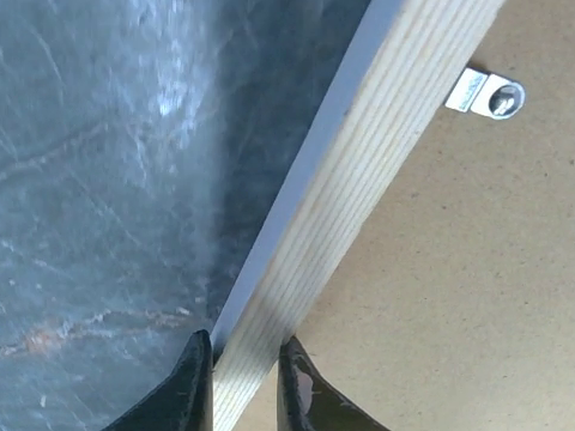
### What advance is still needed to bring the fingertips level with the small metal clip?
Approximately 1.8 cm.

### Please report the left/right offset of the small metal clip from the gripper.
5.0 cm right.

